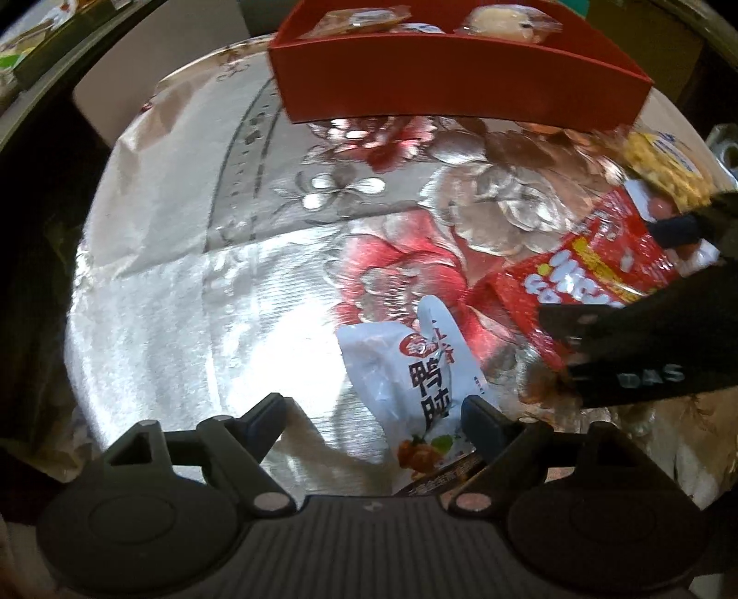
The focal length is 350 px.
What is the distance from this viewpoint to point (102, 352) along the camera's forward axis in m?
0.17

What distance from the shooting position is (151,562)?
35 mm

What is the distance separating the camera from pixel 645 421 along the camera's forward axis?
142 millimetres

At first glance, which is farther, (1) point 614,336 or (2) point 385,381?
(2) point 385,381

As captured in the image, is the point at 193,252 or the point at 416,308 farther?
the point at 193,252

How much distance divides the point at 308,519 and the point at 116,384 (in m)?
0.18

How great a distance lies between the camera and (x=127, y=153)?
0.697 feet

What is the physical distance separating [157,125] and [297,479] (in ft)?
1.02

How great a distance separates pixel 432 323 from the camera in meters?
0.16

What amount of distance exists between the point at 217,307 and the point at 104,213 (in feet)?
0.46

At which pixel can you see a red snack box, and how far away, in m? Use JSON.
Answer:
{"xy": [457, 74], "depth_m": 0.179}

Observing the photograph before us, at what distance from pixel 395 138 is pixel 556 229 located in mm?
121

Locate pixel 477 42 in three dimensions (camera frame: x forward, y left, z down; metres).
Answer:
(0.152, -0.065, -0.172)

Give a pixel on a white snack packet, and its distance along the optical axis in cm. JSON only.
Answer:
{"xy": [415, 369], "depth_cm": 14.8}

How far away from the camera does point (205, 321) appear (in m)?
0.18

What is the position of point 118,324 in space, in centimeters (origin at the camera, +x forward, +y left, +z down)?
(17.5, 16.1, 0.3)

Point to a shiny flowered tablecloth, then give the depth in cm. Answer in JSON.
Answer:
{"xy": [231, 277], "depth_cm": 18.3}

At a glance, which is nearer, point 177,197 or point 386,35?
point 386,35

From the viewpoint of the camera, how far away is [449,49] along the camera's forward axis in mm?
160

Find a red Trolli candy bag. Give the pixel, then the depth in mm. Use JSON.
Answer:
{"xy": [595, 272], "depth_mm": 141}

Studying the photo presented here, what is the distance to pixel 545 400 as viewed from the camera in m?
0.15
